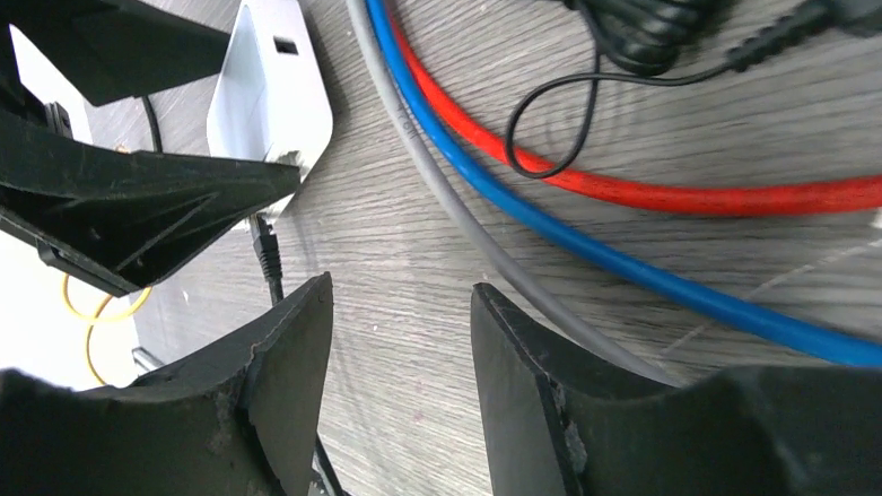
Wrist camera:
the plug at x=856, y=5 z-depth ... 7 cm
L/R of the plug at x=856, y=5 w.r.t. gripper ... right
